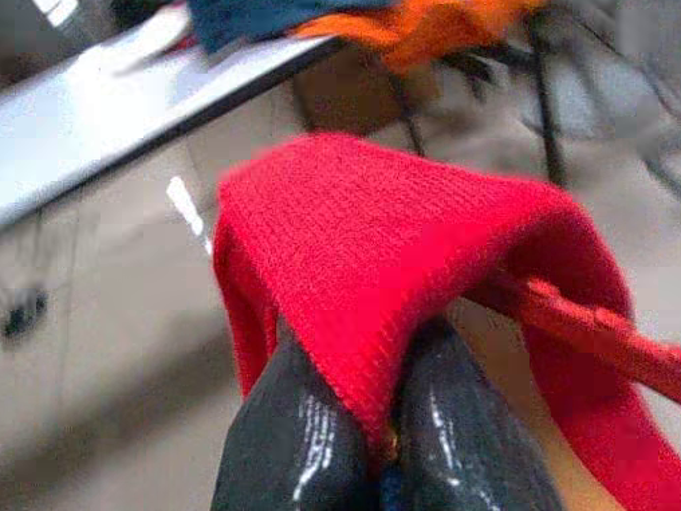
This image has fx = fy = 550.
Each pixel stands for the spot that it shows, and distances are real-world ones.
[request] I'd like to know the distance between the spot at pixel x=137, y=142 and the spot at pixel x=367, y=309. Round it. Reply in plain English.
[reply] The spot at pixel x=137, y=142 and the spot at pixel x=367, y=309 are 25in apart.
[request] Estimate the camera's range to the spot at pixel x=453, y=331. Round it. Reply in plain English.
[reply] The distance between the camera and the spot at pixel x=453, y=331 comes out to 3in.
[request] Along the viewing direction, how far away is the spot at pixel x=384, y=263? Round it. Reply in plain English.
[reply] Looking through the camera, the spot at pixel x=384, y=263 is about 3in away.
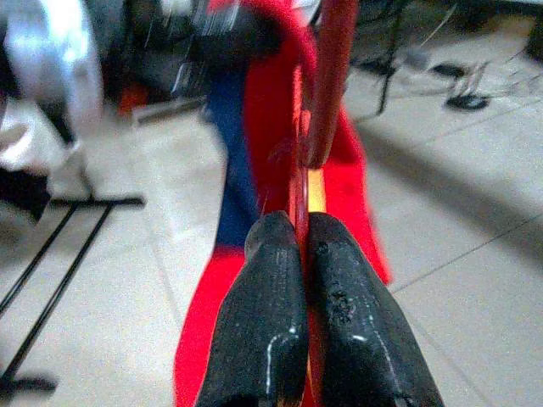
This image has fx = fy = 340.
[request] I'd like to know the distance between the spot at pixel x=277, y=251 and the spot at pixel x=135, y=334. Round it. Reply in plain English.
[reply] The spot at pixel x=277, y=251 and the spot at pixel x=135, y=334 are 36in apart.
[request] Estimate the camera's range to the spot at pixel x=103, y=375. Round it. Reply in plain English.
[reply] The distance between the camera and the spot at pixel x=103, y=375 comes out to 31in.
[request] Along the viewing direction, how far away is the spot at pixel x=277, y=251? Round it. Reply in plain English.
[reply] Looking through the camera, the spot at pixel x=277, y=251 is about 3in away.
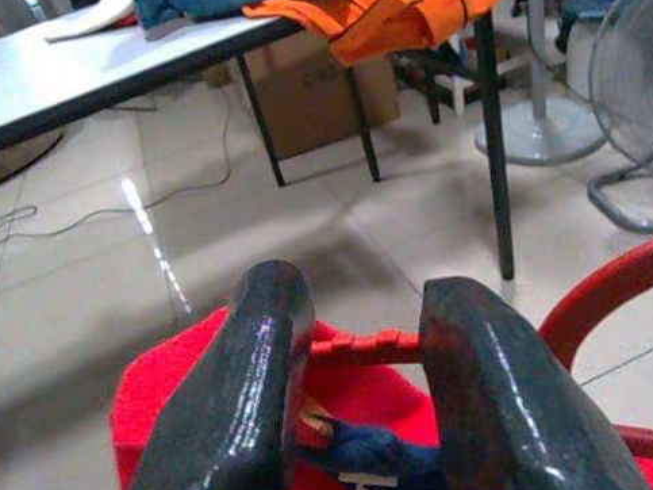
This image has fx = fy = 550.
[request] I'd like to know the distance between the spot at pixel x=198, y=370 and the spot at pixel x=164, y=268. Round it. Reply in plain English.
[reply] The spot at pixel x=198, y=370 and the spot at pixel x=164, y=268 are 54in apart.
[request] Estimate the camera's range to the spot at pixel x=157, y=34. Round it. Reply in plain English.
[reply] The distance between the camera and the spot at pixel x=157, y=34 comes out to 28in.
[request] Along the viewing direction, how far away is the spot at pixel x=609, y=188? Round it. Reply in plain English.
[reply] Looking through the camera, the spot at pixel x=609, y=188 is about 49in away.
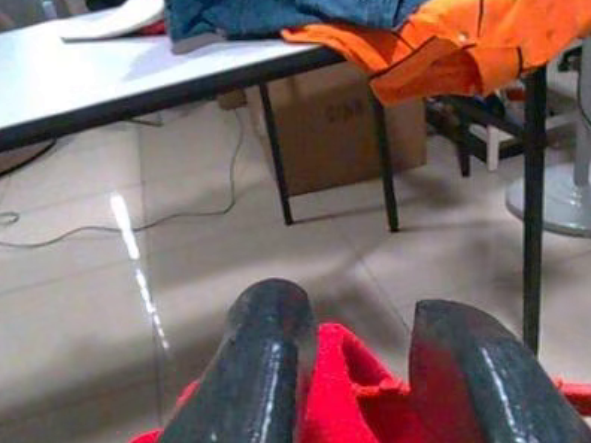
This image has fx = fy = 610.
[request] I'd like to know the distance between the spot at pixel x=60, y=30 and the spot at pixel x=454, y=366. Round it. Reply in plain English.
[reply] The spot at pixel x=60, y=30 and the spot at pixel x=454, y=366 are 40in apart.
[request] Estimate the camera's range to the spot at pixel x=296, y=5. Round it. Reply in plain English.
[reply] The distance between the camera and the spot at pixel x=296, y=5 comes out to 29in.
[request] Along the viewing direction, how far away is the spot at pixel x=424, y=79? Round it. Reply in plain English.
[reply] Looking through the camera, the spot at pixel x=424, y=79 is about 29in away.
